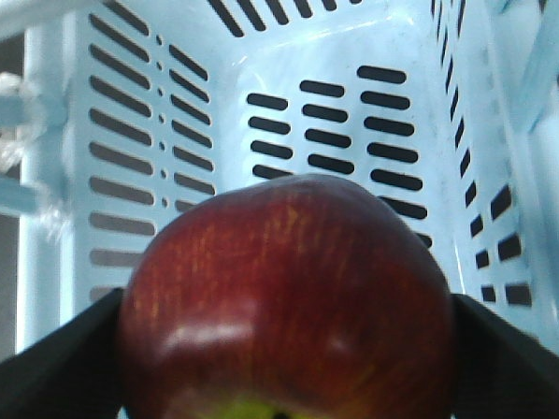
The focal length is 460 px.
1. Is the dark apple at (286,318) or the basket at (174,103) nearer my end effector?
Closest is the dark apple.
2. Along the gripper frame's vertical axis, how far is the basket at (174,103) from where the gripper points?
Move the gripper 3.3 cm up.
